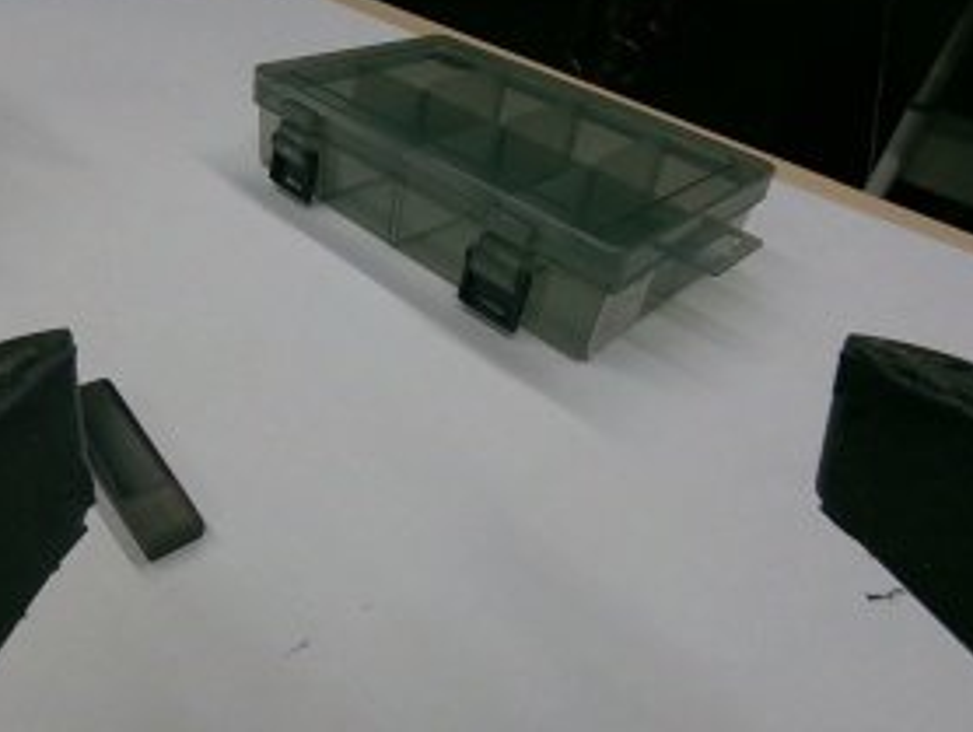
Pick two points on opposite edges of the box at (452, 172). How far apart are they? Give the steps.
Real size ≈ 21.0 cm
Edge pixels: (255, 94), (710, 276)
Size in the image = sqrt((710 - 255)^2 + (276 - 94)^2) = 490 px
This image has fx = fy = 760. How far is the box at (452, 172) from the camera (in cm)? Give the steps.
Distance from the camera = focal length * real size / size in the image = 760 * 21.0 / 490 = 32.6 cm
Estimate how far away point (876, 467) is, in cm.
8.2
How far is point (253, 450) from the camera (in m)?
0.225
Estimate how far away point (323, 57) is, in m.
0.374
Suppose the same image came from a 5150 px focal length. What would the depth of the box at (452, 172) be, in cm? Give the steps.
Distance from the camera = focal length * real size / size in the image = 5150 * 21.0 / 490 = 220.7 cm
